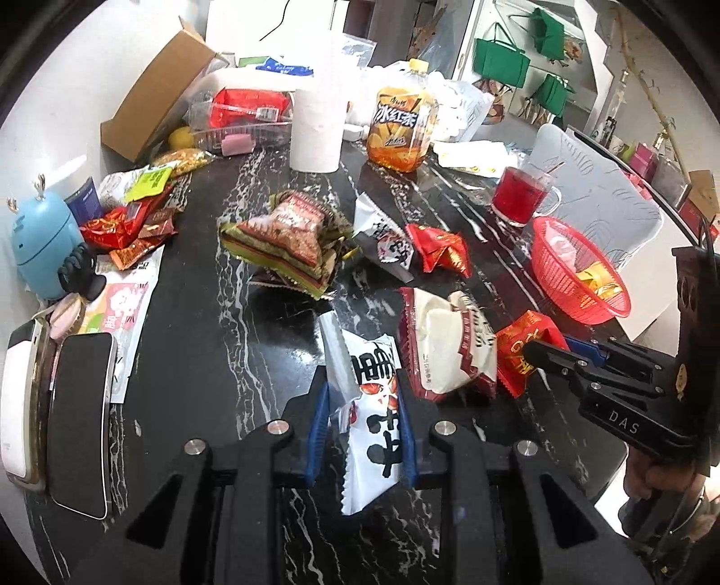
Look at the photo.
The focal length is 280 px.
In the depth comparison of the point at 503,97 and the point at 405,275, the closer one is the point at 405,275.
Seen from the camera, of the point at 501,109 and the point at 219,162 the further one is the point at 501,109.
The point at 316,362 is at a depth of 18.6 cm.
